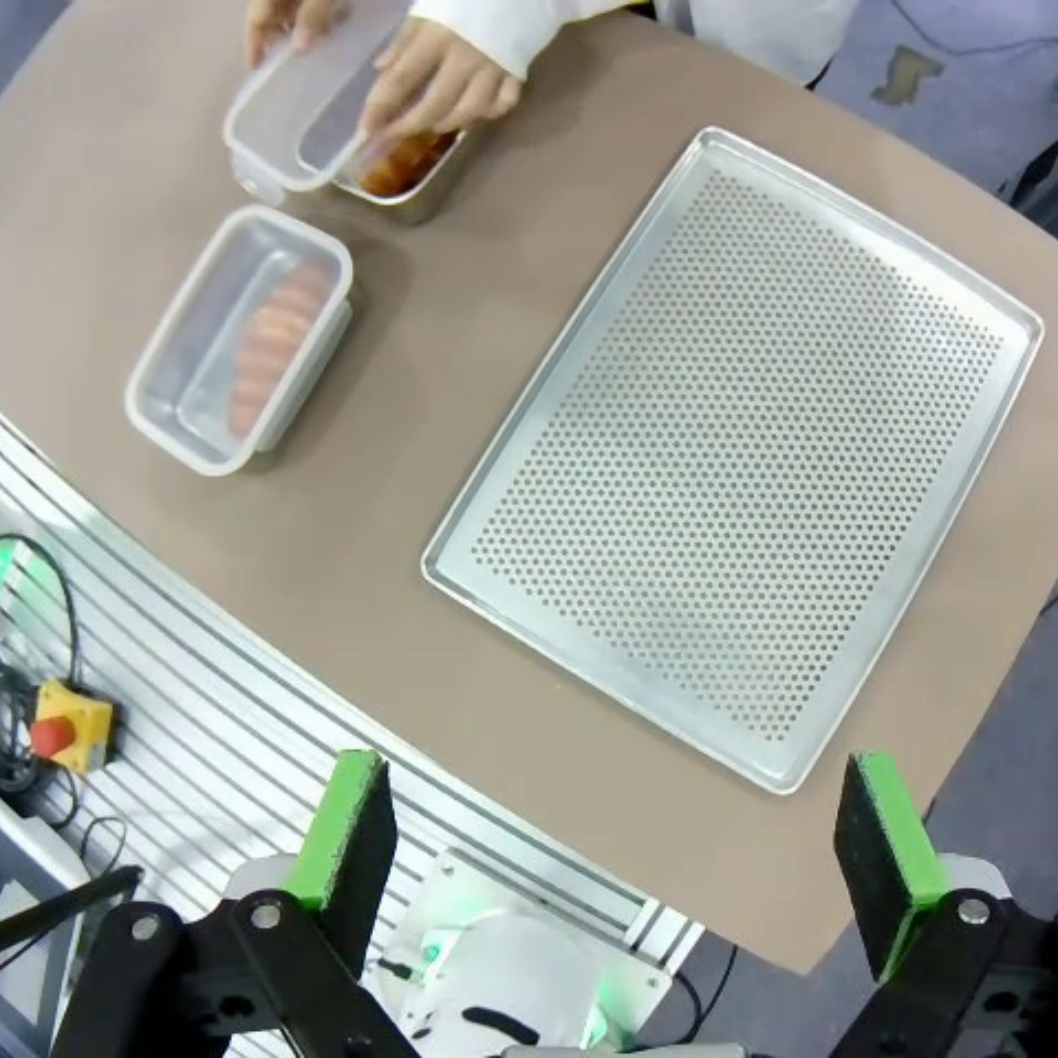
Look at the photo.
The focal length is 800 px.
**Question:** Work out how far the perforated metal tray is from the camera's viewpoint.
**Answer:** Roughly 551 mm.

**Question:** Tell me if the perforated metal tray would slide into a 200 mm opening without touching the sides. Return a boolean.
**Answer:** false

